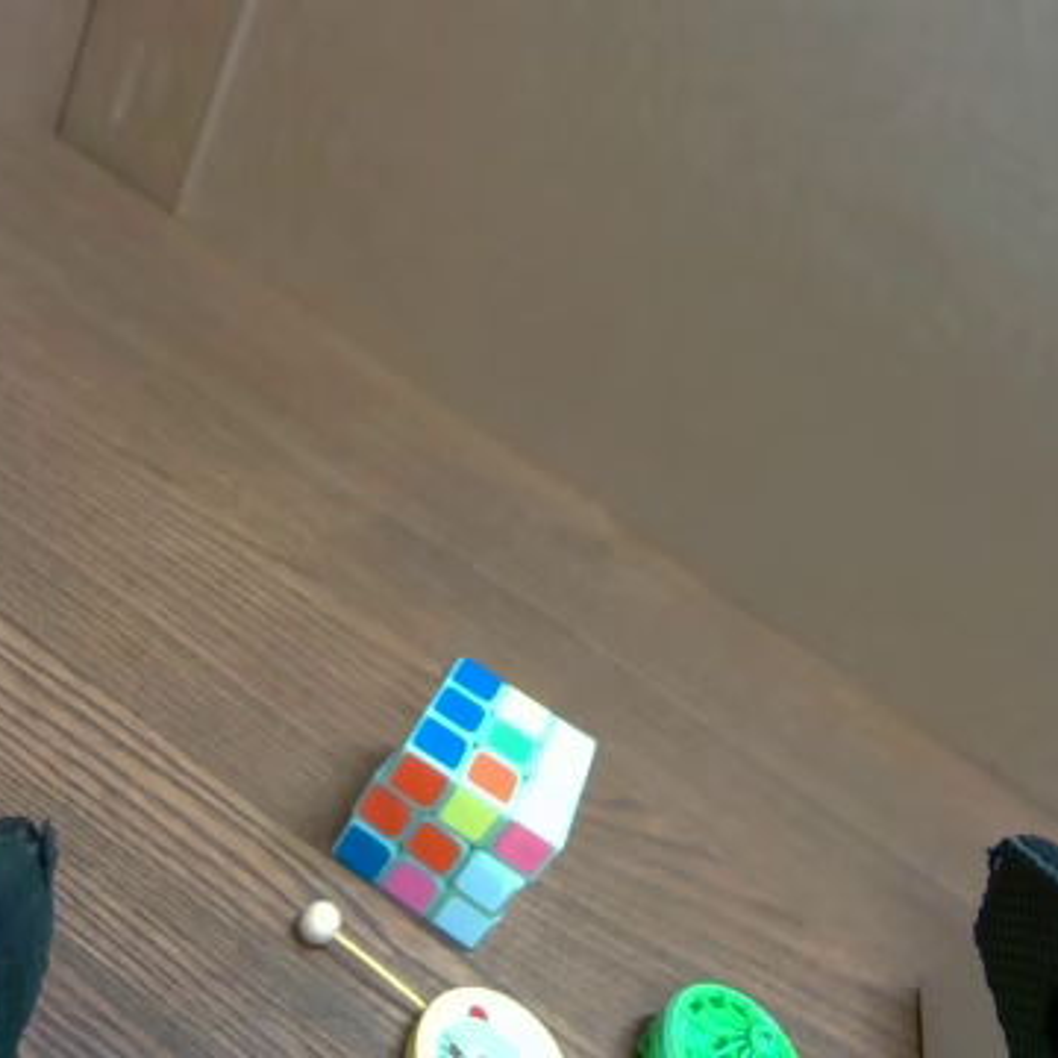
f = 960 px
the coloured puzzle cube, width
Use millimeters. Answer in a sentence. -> The coloured puzzle cube measures 55 mm across.
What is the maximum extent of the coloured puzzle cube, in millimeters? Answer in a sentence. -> Measured end to end, the coloured puzzle cube is approximately 77 mm.
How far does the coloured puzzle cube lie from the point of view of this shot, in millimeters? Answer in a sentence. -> The camera is separated from the coloured puzzle cube by 283 mm.
